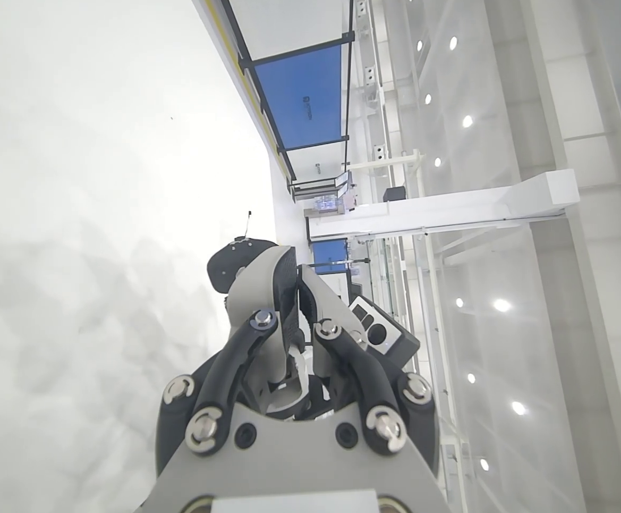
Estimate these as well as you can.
Query: Length of the straight line joining the surface at (418, 95) and the surface at (404, 145)? A rough figure will do. Spell it out.
Result: three feet
Query: Which object, the surface at (103, 14) or the surface at (48, 14), has more distance to the camera?
Result: the surface at (103, 14)
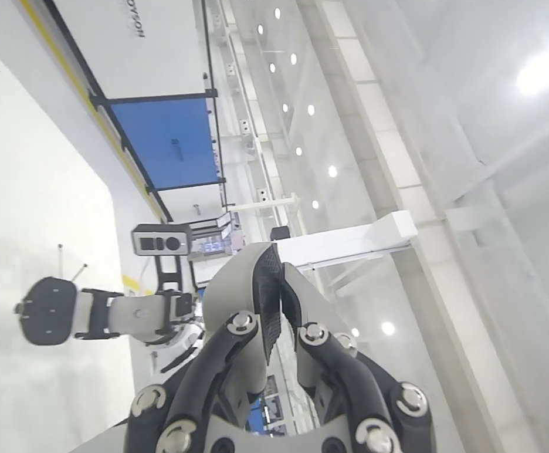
Query: Length of the straight line joining the surface at (294, 113) and the surface at (422, 83)? A rough figure will do. Spell it out.
Result: eight feet
Query: Which object, the surface at (294, 113) or the surface at (165, 132), has more distance to the camera?
Result: the surface at (294, 113)
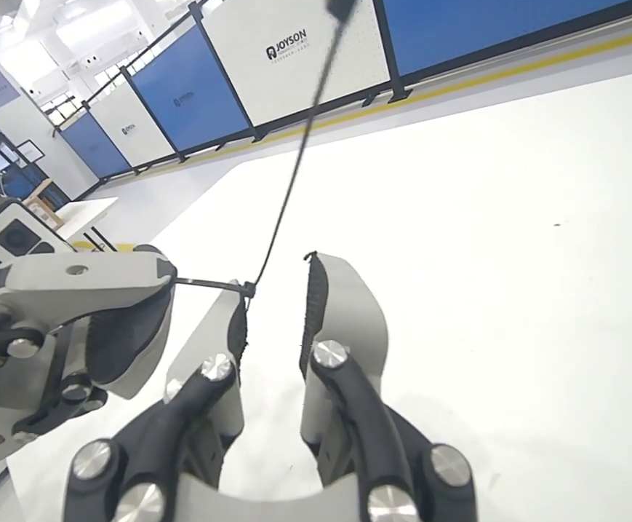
Query: Length of the straight line joining the surface at (325, 104) and the surface at (97, 496)? A rough figure will do. Spell it out.
Result: nine feet
Query: Which object, the surface at (325, 104) or the surface at (566, 324), has more distance to the camera?
Result: the surface at (325, 104)
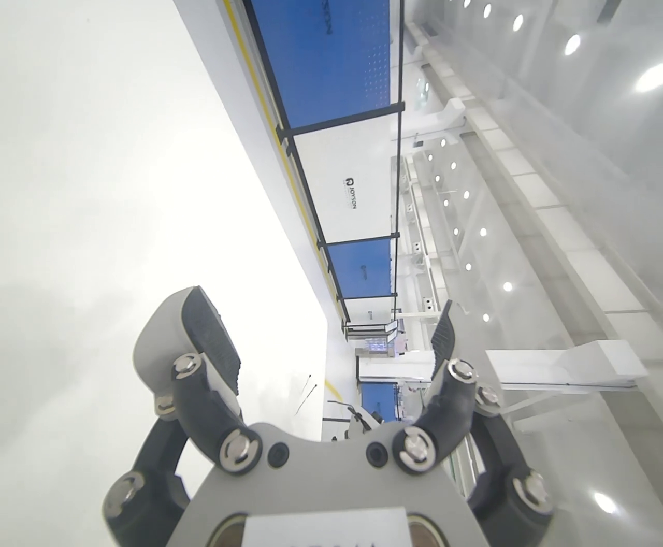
Query: Length of the straight line joining the surface at (361, 224) and the surface at (255, 42)? A rough figure will do. Spell it out.
Result: six feet
Query: Which object, the surface at (361, 224) or the surface at (292, 159), has more distance to the camera?
Result: the surface at (361, 224)
